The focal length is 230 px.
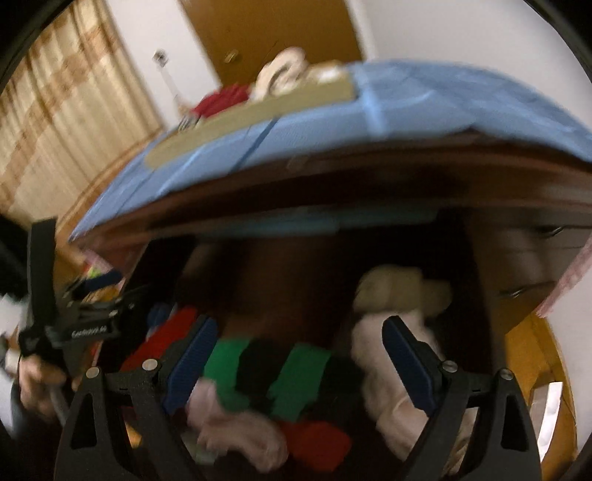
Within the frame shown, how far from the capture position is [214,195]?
7.14 inches

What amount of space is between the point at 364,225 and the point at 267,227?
0.14 metres

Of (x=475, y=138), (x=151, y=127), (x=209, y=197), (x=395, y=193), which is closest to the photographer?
(x=475, y=138)

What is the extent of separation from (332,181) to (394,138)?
0.06 m

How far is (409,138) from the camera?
0.406ft

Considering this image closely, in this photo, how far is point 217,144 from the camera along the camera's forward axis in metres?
0.24

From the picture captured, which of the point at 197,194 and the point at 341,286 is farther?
the point at 341,286

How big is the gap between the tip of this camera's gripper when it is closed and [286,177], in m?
0.10

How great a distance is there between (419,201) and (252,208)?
5.55 inches

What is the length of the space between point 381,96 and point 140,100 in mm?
1453

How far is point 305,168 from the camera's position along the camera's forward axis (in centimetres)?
15.1

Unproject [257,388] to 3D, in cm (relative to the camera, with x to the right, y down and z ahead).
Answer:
(-3.3, 10.7, 15.9)

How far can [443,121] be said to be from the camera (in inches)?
5.09

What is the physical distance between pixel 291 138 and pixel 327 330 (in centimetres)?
18.8

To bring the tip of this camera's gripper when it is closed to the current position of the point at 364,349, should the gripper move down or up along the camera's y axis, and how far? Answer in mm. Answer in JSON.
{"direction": "down", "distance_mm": 35}

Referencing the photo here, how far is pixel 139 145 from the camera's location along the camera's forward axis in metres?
1.03

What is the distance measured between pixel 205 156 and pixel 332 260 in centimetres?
19.9

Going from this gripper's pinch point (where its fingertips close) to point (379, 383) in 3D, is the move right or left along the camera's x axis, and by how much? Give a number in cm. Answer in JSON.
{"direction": "right", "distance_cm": 5.6}

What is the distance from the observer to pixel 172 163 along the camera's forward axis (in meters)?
0.27

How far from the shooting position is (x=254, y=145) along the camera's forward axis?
0.19 meters

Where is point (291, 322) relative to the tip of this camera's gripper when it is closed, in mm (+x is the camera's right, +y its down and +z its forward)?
(-10, 39, 117)

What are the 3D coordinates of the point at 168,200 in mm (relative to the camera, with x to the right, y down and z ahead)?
(-131, -55, 198)

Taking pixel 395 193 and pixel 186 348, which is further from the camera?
pixel 395 193

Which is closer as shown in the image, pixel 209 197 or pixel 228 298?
pixel 209 197

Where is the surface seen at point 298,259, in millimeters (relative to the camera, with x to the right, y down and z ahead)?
(-1, 5, 301)

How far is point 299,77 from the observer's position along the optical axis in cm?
25.3

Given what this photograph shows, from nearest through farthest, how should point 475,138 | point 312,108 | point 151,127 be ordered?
1. point 475,138
2. point 312,108
3. point 151,127
